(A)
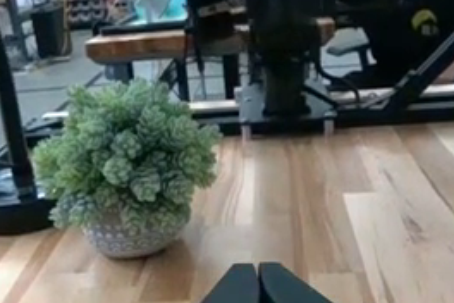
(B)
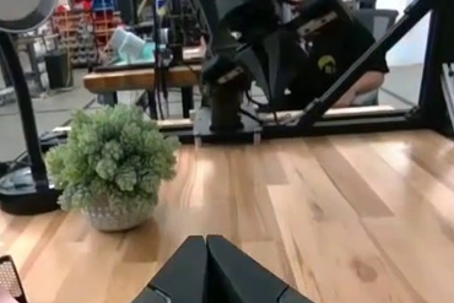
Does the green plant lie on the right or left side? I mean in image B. Left
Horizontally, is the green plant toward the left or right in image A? Left
